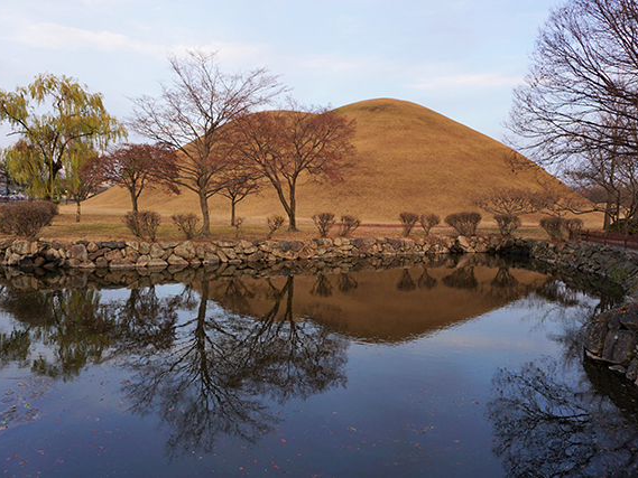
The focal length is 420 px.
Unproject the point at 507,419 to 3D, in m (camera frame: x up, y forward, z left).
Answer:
(-2.34, 5.41, -2.44)

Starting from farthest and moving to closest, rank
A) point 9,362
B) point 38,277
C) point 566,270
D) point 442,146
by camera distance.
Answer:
point 442,146 → point 566,270 → point 38,277 → point 9,362

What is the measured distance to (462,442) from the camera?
4.86 meters

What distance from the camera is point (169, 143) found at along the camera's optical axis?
68.6 feet

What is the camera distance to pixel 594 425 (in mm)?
5240

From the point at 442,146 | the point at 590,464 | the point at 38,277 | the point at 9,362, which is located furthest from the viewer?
the point at 442,146

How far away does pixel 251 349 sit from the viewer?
7828 millimetres

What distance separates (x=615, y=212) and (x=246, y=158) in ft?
83.0

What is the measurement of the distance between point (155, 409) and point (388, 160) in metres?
63.3

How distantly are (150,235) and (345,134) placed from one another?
14216 mm

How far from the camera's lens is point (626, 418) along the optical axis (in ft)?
17.9

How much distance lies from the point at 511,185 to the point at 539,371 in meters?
62.4

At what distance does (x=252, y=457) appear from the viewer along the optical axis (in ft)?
14.9

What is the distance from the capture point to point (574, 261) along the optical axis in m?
21.1

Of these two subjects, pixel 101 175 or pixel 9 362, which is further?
pixel 101 175

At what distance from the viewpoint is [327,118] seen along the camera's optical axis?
26930 millimetres

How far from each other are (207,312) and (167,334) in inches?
68.8

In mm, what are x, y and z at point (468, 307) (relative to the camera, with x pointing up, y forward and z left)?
(-1909, 11692, -4171)

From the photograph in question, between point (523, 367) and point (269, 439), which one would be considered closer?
point (269, 439)

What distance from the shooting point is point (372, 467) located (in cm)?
437

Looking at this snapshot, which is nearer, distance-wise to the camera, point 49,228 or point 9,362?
point 9,362

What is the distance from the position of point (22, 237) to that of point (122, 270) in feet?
17.1

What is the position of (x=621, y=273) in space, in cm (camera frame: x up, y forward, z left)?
(-133, 1590, -1163)
